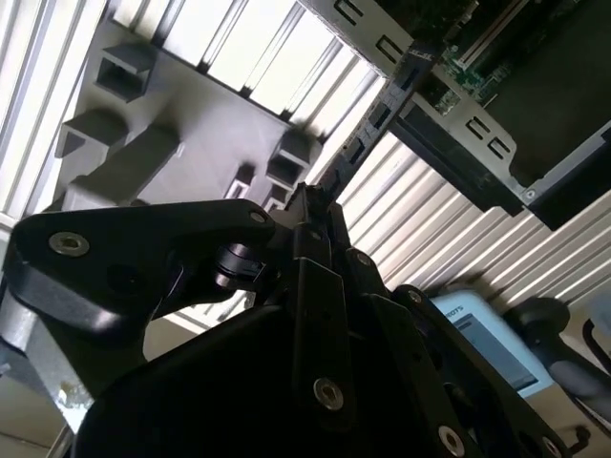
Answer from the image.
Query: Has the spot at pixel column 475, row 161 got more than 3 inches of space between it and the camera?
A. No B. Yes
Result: B. Yes
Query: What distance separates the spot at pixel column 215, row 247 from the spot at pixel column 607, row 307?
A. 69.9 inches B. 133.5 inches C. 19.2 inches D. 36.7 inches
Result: D. 36.7 inches
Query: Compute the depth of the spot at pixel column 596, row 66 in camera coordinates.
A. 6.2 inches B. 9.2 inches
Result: B. 9.2 inches
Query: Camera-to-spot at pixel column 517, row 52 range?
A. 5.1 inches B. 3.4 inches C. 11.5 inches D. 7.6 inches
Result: C. 11.5 inches
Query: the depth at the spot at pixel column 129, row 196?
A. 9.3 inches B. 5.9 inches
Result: A. 9.3 inches
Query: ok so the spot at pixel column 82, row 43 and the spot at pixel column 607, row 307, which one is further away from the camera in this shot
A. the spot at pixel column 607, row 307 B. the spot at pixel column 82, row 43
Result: A. the spot at pixel column 607, row 307
